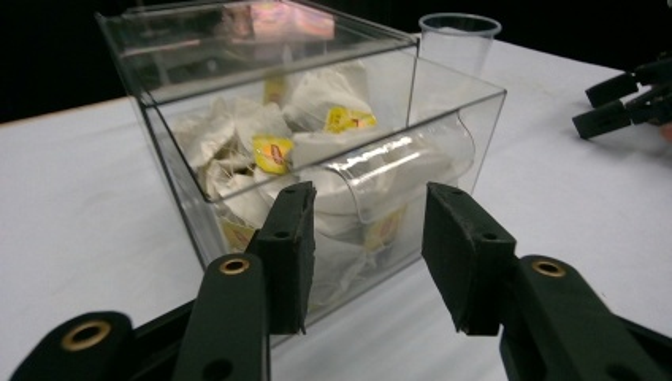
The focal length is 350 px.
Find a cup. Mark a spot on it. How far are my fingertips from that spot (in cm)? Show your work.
Where the fingertips would meet: pixel (365, 213), depth ≈ 11.4 cm
Cup: pixel (458, 34), depth ≈ 28.4 cm
Forward = object depth − fingertip depth = 28.4 − 11.4 = 17.0 cm
Right of the fingertips ≈ 9.2 cm
Down from the fingertips ≈ -13.7 cm
Straight-line distance = √(forward² + right² + down²) = √(17.0² + 9.2² + (-13.7)²) = 23.7 cm
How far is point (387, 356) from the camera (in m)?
0.17
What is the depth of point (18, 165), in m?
0.30
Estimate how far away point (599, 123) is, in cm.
31.1
